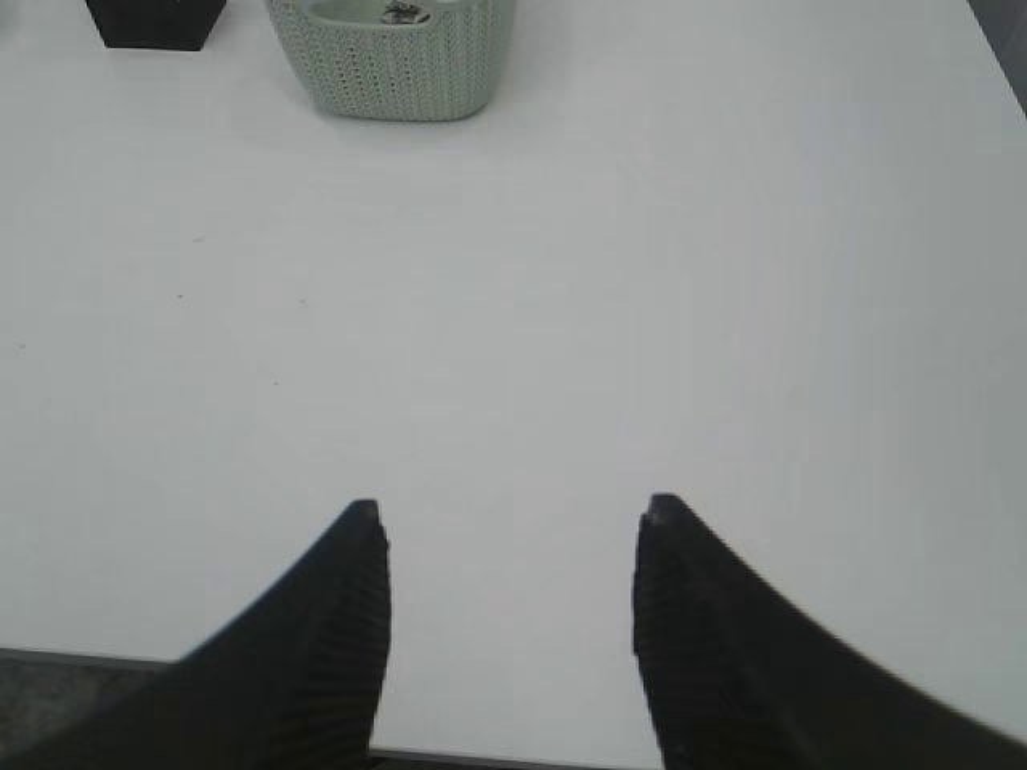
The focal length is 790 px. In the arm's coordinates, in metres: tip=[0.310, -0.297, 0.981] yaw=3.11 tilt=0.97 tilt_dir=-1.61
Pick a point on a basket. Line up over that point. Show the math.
Basket: at (393, 72)
Spot straight below the gripper: (497, 713)
Error right in the picture: about -0.061 m
Error up in the picture: about 0.360 m
Picture right, in the arm's axes = (cos(yaw), sin(yaw)) = (cos(3.11), sin(3.11)) = (-1.000, 0.032)
Picture up, in the arm's axes = (-sin(yaw), cos(yaw)) = (-0.032, -1.000)
Move = error right * picture right + error up * picture up = -0.061 * (-1.000, 0.032) + 0.360 * (-0.032, -1.000) = (0.049, -0.362) m
New position = tip + move = (0.310, -0.297) + (0.049, -0.362) = (0.359, -0.659) m
Distance to move = sqrt(0.049^2 + (-0.362)^2) = 0.365 m
Lined up already (within 0.02 m)? 0.365 >= 0.02, so no
